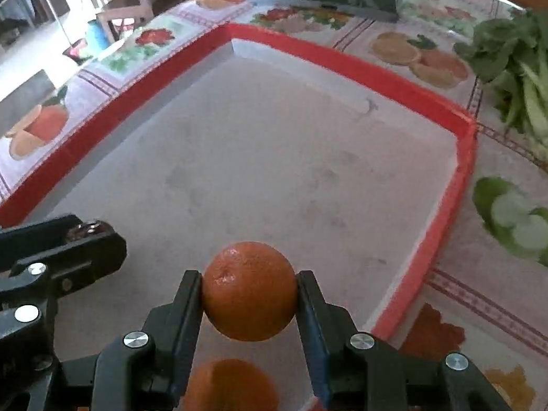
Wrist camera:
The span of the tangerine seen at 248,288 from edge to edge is 3 cm.
